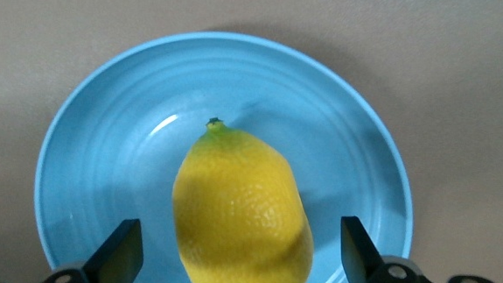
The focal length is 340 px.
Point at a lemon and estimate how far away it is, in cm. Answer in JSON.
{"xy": [241, 215], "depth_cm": 13.2}
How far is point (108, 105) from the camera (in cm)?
17.9
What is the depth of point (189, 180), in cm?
14.5
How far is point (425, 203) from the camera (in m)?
0.192
